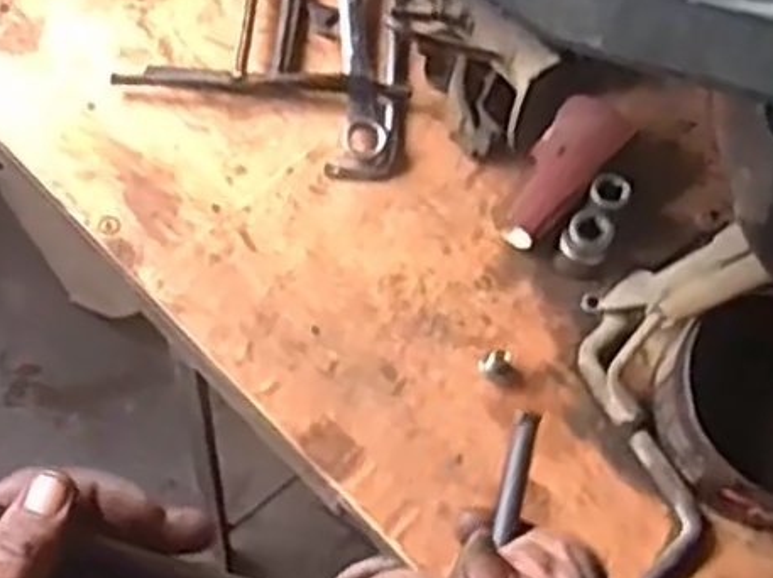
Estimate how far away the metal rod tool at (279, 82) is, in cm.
74.6
